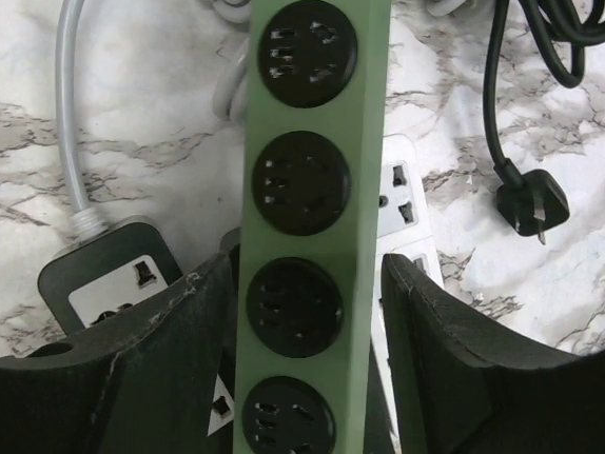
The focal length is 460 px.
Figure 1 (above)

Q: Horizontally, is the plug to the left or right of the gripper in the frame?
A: right
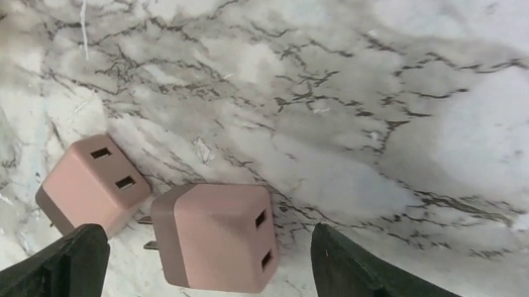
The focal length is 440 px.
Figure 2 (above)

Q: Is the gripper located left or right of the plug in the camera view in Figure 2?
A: right
